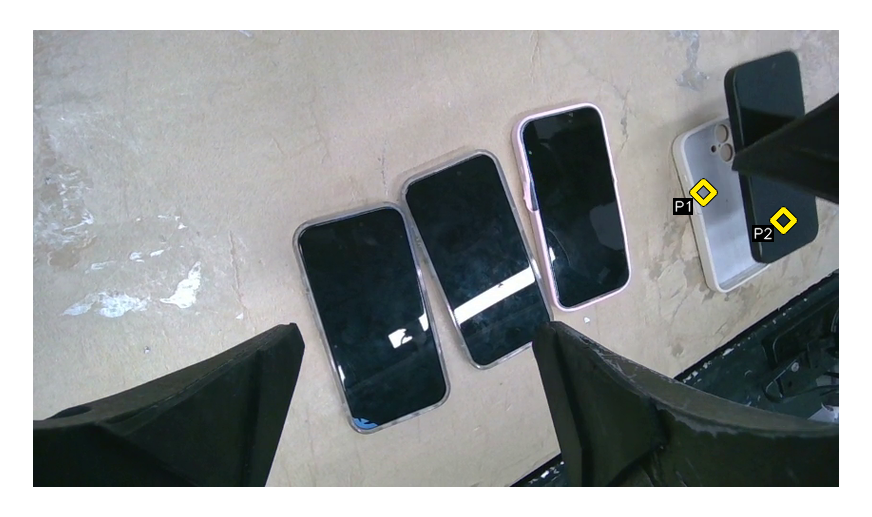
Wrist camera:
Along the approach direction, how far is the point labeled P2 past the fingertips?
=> 14.4 cm
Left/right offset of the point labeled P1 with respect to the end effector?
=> right 24.2 cm
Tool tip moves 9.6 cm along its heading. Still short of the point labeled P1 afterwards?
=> yes
